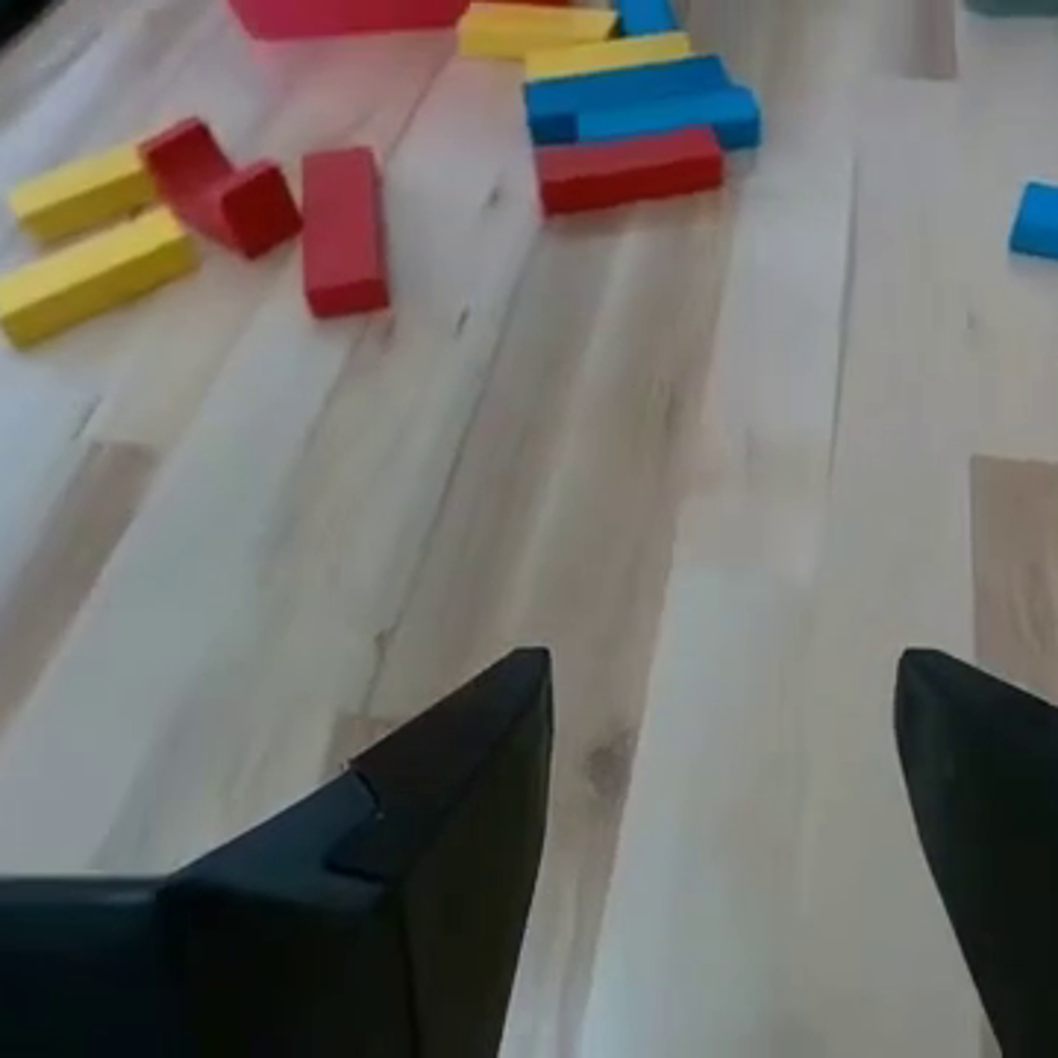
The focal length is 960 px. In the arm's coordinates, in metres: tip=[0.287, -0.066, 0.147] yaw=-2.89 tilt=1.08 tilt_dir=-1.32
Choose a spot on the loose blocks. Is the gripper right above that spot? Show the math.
Loose blocks: at (627, 133)
Going straight down, the gripper lands at: (693, 1034)
Error right in the picture ≈ -0.014 m
Error up in the picture ≈ 0.331 m
Picture right, in the arm's axes = (cos(yaw), sin(yaw)) = (cos(-2.89), sin(-2.89)) = (-0.969, -0.249)
Picture up, in the arm's axes = (-sin(yaw), cos(yaw)) = (0.249, -0.969)
Move = error right * picture right + error up * picture up = -0.014 * (-0.969, -0.249) + 0.331 * (0.249, -0.969) = (0.096, -0.317) m
Goal = tip + move = (0.287, -0.066) + (0.096, -0.317) = (0.383, -0.383) m
Distance to move = sqrt(0.096^2 + (-0.317)^2) = 0.331 m
Lined up (within 0.02 m)? 0.331 >= 0.02, so no
